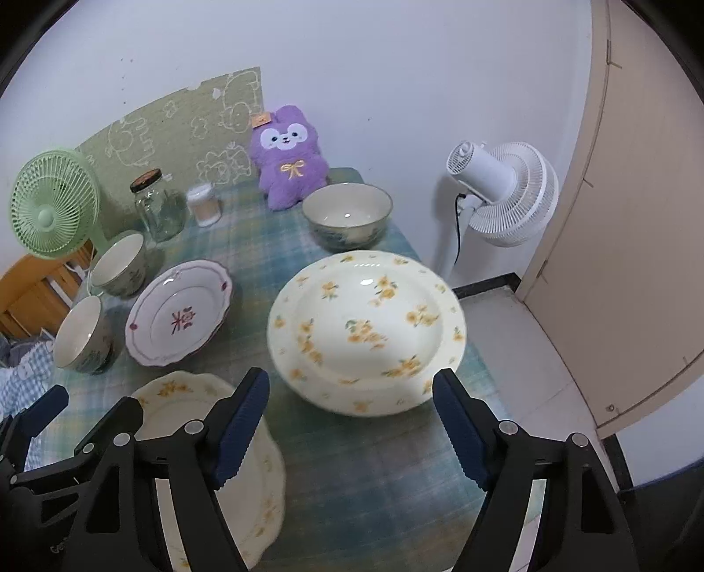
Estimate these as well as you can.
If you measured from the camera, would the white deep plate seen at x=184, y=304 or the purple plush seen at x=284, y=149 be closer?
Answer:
The white deep plate.
